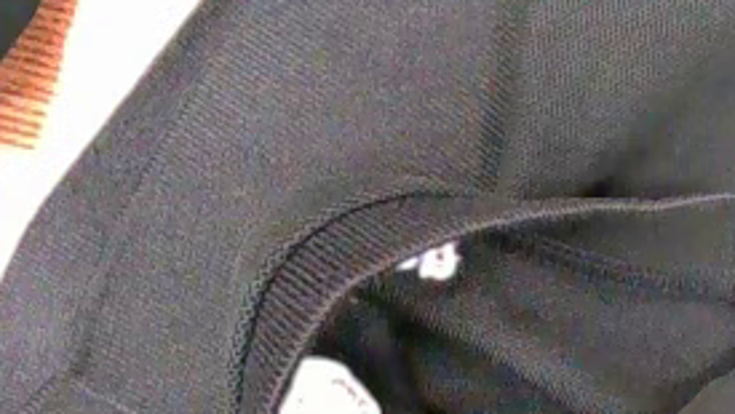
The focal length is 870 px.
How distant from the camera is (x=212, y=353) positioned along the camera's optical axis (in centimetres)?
15.6

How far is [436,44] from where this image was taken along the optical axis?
16.0 centimetres

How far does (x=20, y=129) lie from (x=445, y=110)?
0.081 metres

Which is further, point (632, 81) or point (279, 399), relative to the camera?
point (632, 81)

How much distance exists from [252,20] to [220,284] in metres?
0.046

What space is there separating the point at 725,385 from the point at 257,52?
109mm

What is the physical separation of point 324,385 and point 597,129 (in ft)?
0.236

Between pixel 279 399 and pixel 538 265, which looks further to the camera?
pixel 538 265

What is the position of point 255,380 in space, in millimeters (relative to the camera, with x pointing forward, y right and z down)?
(119, -15, 24)

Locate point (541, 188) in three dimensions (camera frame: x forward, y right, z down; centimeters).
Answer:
(16.1, 3.3, -0.4)

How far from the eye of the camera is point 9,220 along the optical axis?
0.581 feet

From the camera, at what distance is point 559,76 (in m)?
0.162

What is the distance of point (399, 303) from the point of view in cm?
14.9

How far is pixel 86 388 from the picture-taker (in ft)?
0.521

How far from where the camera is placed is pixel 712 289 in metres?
0.165

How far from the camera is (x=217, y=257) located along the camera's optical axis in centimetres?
15.8

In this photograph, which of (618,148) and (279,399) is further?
(618,148)
